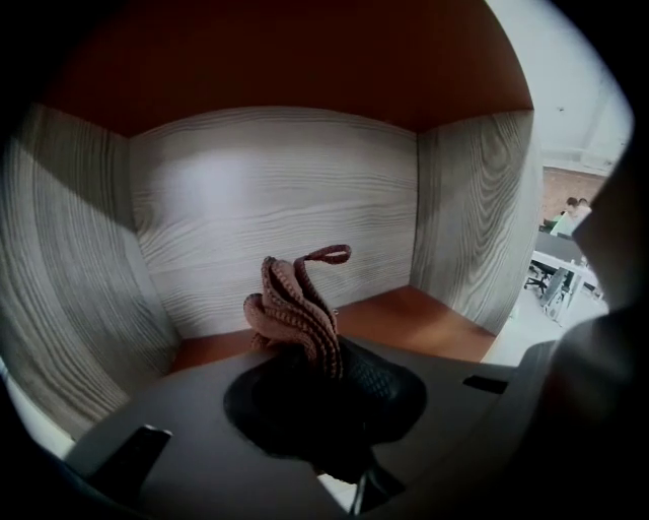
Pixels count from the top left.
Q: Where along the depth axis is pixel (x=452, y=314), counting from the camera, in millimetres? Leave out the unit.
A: 144
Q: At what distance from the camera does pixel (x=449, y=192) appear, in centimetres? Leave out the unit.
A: 13.0
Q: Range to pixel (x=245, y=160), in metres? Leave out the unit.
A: 0.102
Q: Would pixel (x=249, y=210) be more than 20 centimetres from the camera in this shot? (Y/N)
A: N
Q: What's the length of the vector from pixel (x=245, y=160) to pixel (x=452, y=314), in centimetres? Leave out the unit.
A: 26.1
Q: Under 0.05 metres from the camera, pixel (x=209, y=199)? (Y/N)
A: N
